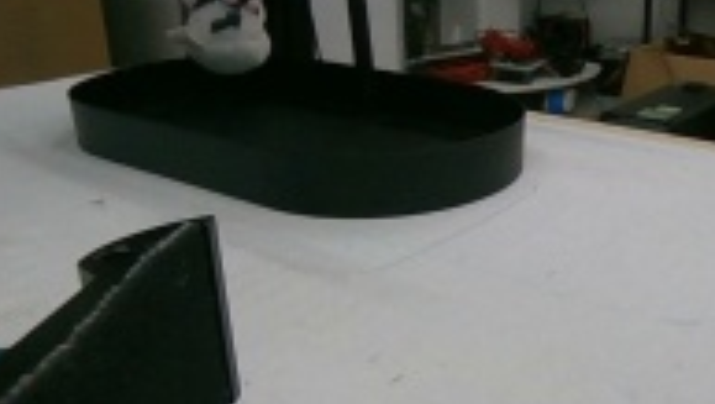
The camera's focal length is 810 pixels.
Determine whether pixel (301, 324) is positioned farther from the camera than the black oval tray at (298, 161). Write 1 for yes and 0 for no.
0

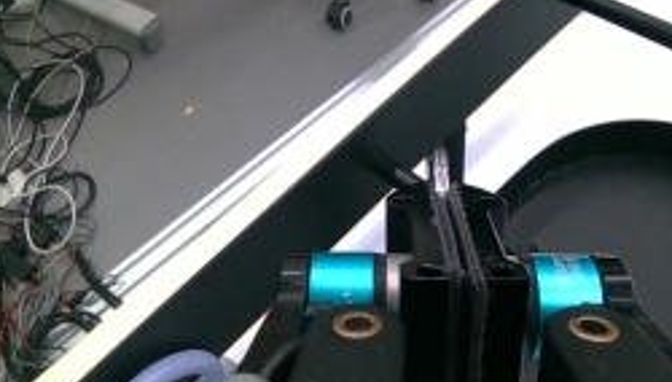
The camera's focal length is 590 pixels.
Determine whether pixel (608, 305) is positioned farther from the camera than the pegged crossbar at (565, 9). Write 1 for yes and 0 for no.
0

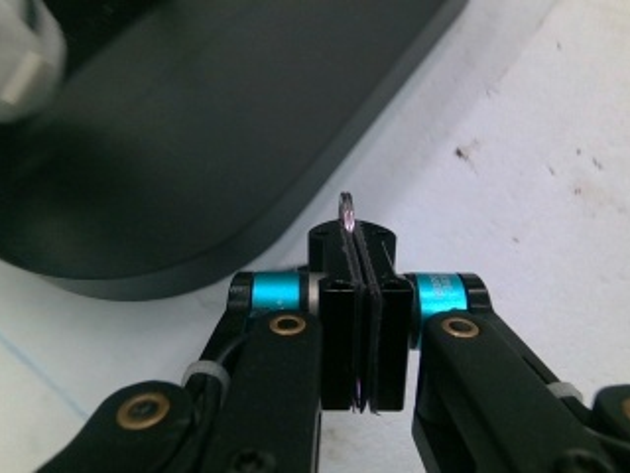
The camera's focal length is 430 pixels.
Determine whether pixel (463, 58) is positioned farther from the camera than pixel (199, 211). Write 1 for yes and 0 for no.
1

